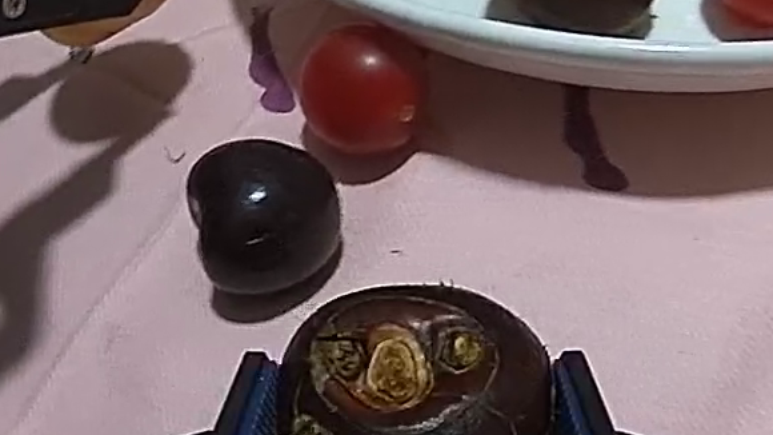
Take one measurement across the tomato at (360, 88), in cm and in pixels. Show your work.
Actual span ≈ 2.8 cm
Endpoints: (300, 71), (421, 106)
Apparent span = sqrt((421 - 300)^2 + (106 - 71)^2) = 126 px
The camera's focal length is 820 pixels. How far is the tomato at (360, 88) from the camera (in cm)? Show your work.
Depth = focal length * actual span / apparent span = 820 * 2.8 / 126 = 18.2 cm
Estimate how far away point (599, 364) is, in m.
0.147
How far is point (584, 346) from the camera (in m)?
0.150
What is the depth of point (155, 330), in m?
0.166
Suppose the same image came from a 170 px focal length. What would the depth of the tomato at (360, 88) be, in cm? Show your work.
Depth = focal length * actual span / apparent span = 170 * 2.8 / 126 = 3.8 cm
